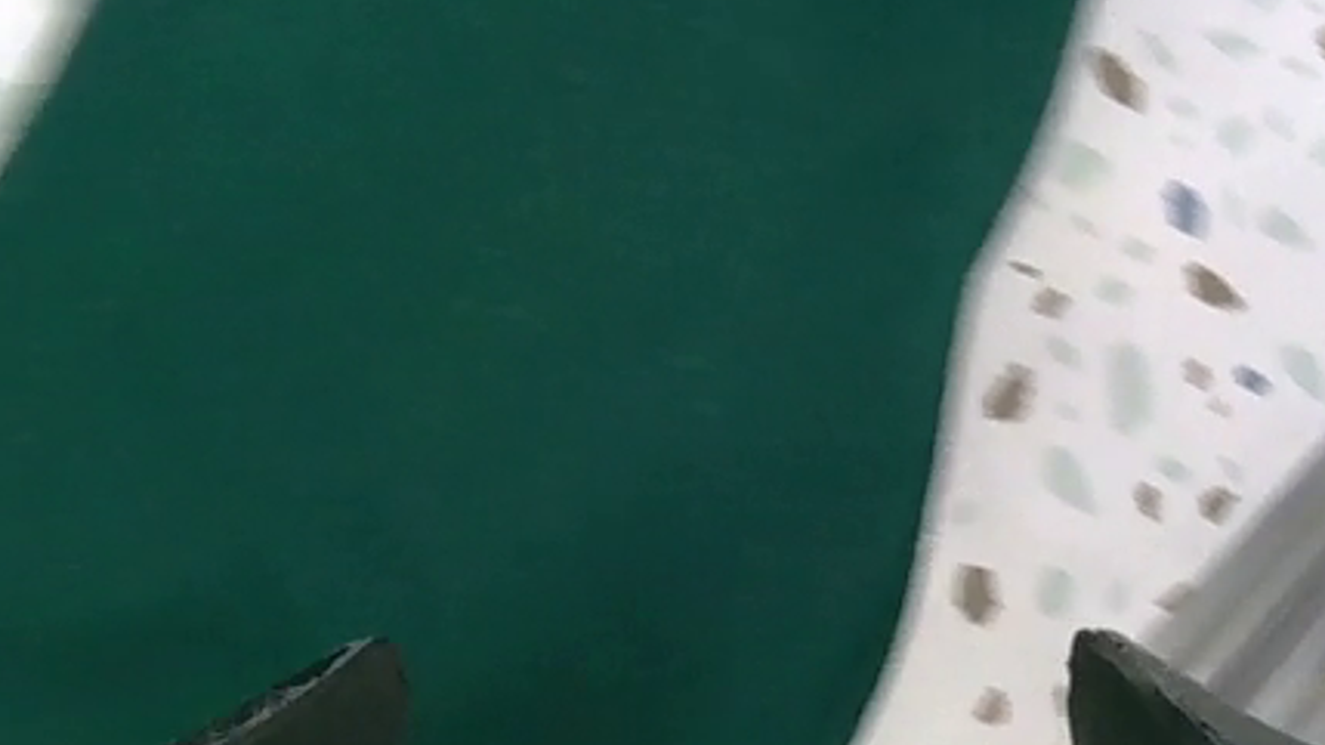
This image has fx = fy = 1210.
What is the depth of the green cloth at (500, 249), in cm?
23.4
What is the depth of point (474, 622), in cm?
22.5
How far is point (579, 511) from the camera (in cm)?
23.7
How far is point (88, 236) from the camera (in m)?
0.217
